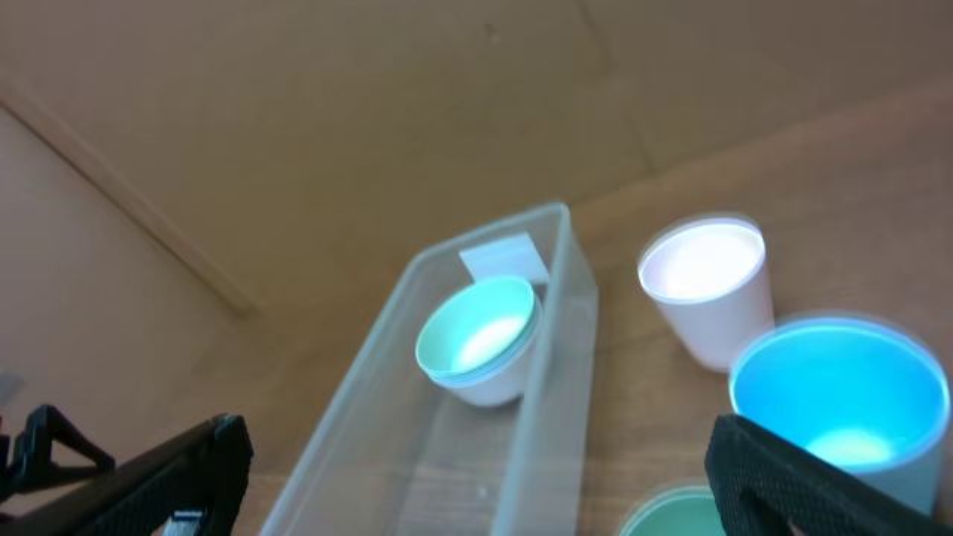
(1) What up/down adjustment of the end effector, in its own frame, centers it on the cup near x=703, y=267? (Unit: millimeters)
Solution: Go 71 mm down.
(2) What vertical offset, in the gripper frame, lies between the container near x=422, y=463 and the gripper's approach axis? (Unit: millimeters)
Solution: Estimate: 264 mm down.
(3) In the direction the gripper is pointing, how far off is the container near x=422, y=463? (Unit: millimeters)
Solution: Approx. 243 mm.
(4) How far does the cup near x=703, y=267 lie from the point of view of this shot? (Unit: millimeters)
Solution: About 341 mm.
